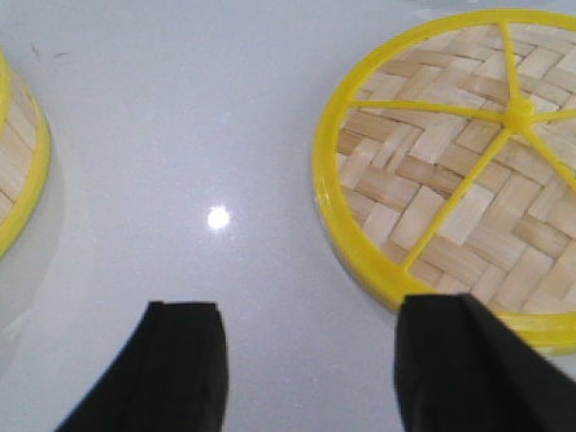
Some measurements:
sensor-to-woven lid at column 514, row 168 distance	12.7 inches
sensor-to-spot at pixel column 313, row 83 distance	16.5 inches
sensor-to-spot at pixel column 38, row 8 distance	19.5 inches
